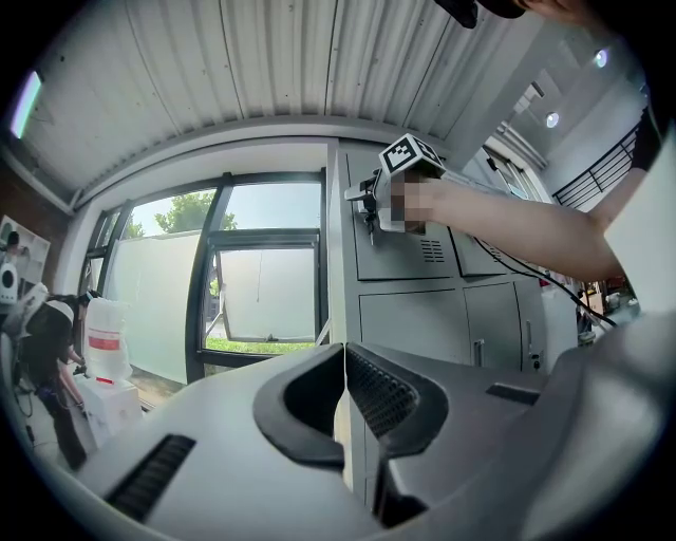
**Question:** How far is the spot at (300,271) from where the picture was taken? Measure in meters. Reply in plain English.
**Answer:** The camera is separated from the spot at (300,271) by 1.164 meters.

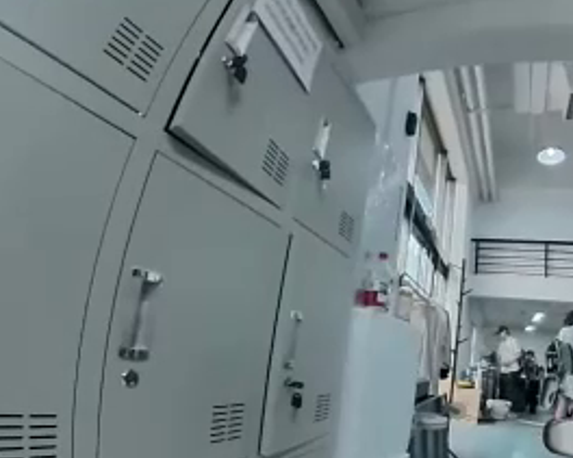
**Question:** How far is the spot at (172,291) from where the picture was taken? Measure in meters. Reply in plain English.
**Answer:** The camera is separated from the spot at (172,291) by 0.437 meters.

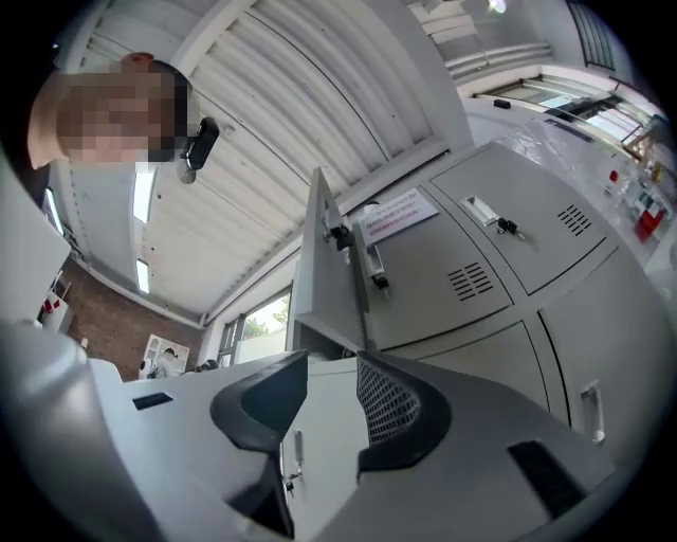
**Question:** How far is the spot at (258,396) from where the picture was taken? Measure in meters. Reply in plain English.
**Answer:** The camera is separated from the spot at (258,396) by 0.061 meters.

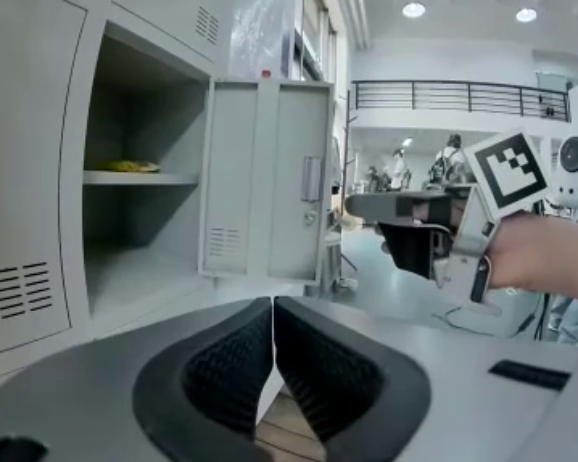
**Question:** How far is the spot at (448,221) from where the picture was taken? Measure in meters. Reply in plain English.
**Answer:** The camera is separated from the spot at (448,221) by 0.203 meters.

